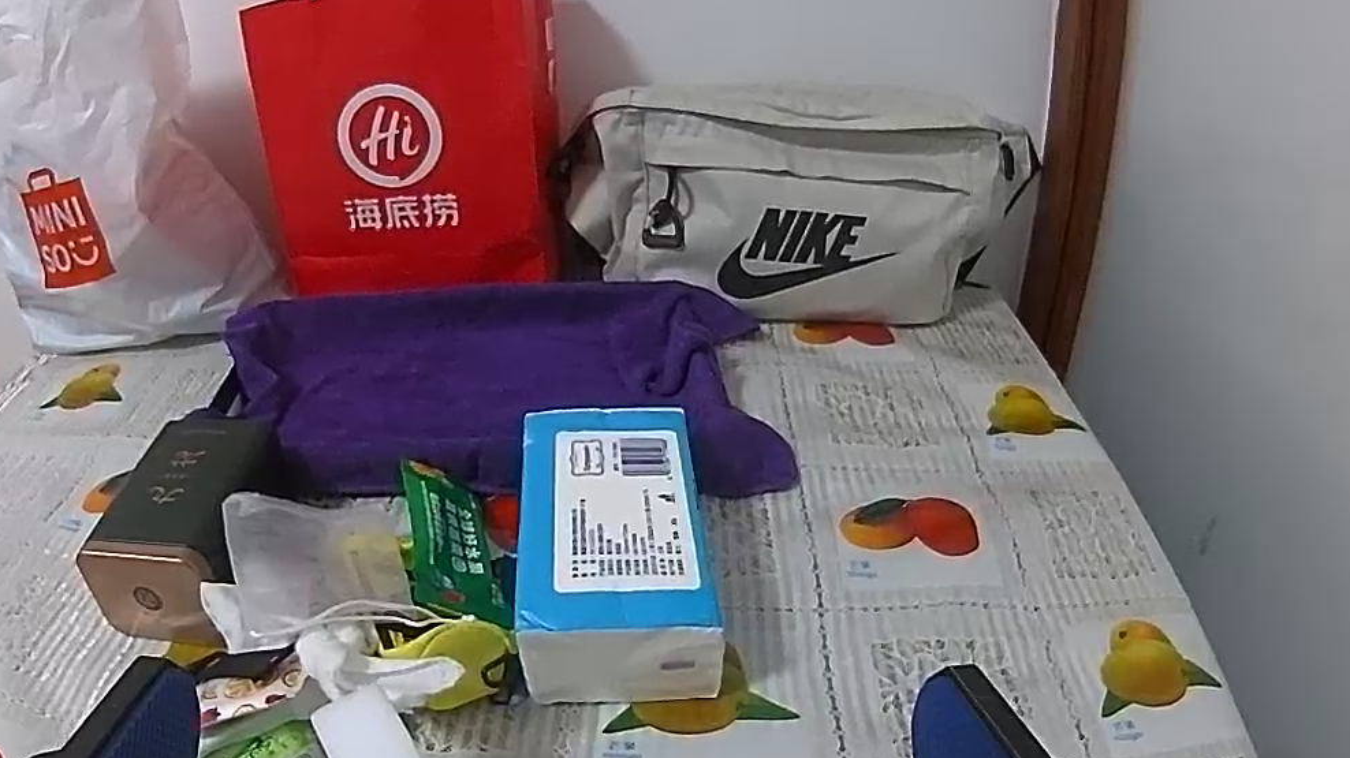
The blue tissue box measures 0.086 m across.
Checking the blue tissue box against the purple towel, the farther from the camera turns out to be the purple towel.
